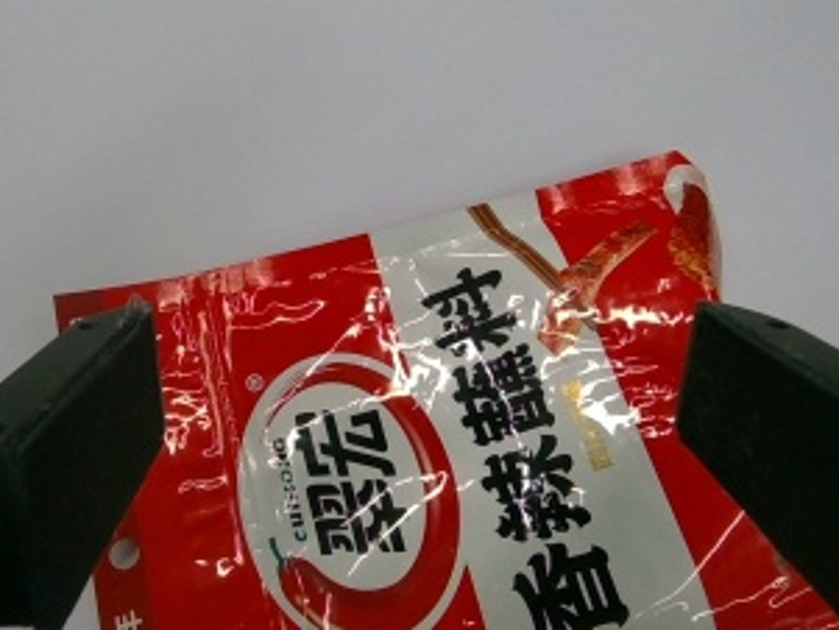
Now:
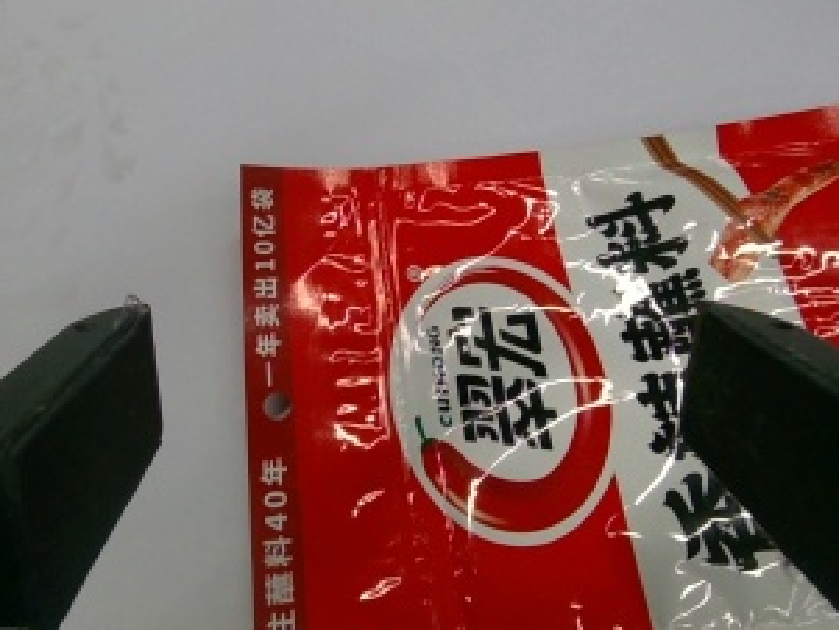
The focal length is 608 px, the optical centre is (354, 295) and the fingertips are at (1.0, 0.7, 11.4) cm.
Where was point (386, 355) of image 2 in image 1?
[232, 477]
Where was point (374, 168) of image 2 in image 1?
[202, 273]
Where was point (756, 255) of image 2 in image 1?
[578, 325]
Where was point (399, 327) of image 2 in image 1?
[244, 445]
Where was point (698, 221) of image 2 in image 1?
[524, 295]
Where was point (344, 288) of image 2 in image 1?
[183, 411]
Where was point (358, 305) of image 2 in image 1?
[199, 427]
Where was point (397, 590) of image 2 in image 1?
out of view
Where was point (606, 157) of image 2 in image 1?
[436, 231]
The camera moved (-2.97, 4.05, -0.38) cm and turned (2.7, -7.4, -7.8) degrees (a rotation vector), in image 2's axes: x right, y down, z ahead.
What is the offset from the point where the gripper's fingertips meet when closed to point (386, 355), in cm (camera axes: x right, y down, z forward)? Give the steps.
Match in image 1: (232, 477)
Lens distortion: small
Corrected for the turn = (232, 477) rotated by (-2.7, 7.4, 7.8) degrees = (285, 492)
Shift in y = 492 - 355 = 137 px
Pixels from centre = 492 - 295 = 197 px
Depth = (focal length * move down - pixels from centre * move ahead) / shift = (608 * 4.05 - 197 * (-0.38)) / 137 = (2462.4 - (-74.86)) / 137 = 2537.26 / 137 = 18.5 cm
Right of the camera = (x - centre x) * depth / focal length = (386 - 354) * 18.5 / 608 = 1.0 cm
Down from the camera = (y - centre y) * depth / focal length = (355 - 295) * 18.5 / 608 = 1.8 cm
Offset = (right, down, depth) - fingertips = (1.0, 1.8, 18.5) - (1.0, 0.7, 11.4) = (0.0, 1.1, 7.1) cm
Between the fingers? no
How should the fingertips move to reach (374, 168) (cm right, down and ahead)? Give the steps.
Match in image 1: (202, 273)
Lens distortion: small
Corrected for the turn = (202, 273) rotated by (-2.7, 7.4, 7.8) degrees = (286, 287)
Shift in y = 287 - 168 = 119 px
Pixels from centre = 287 - 295 = -8 px
Depth = (focal length * move down - pixels from centre * move ahead) / shift = (608 * 4.05 - (-8) * (-0.38)) / 119 = (2462.4 - 3.04) / 119 = 2459.36 / 119 = 20.7 cm
Right of the camera = (x - centre x) * depth / focal length = (374 - 354) * 20.7 / 608 = 0.7 cm
Down from the camera = (y - centre y) * depth / focal length = (168 - 295) * 20.7 / 608 = -4.3 cm
Offset = (right, down, depth) - fingertips = (0.7, -4.3, 20.7) - (1.0, 0.7, 11.4) = (-0.3, -5.0, 9.3) cm
Between the fingers? no
